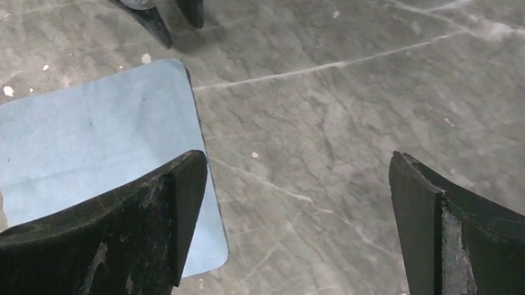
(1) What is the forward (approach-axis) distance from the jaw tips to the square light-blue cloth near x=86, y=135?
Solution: 0.072 meters
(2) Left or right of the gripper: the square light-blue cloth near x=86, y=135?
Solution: left
